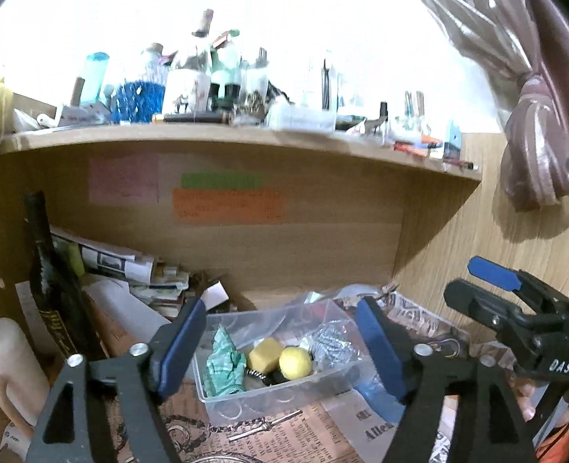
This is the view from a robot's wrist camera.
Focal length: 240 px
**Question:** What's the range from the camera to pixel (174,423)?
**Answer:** 21.4 cm

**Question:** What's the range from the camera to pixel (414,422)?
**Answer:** 4.2 cm

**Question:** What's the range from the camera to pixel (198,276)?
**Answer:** 43.1 cm

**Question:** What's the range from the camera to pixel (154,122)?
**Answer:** 18.9 cm

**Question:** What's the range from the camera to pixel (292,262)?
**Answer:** 51.4 cm

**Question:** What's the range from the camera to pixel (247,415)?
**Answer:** 23.7 cm

